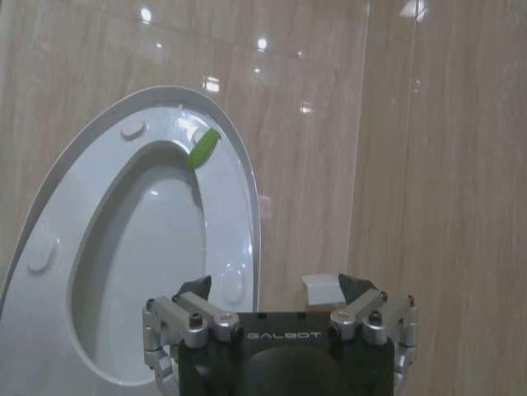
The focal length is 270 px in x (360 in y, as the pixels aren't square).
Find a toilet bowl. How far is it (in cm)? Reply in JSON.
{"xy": [127, 223], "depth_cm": 48.7}
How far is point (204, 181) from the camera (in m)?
0.466
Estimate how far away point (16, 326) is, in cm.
38.0
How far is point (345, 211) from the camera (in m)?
0.798
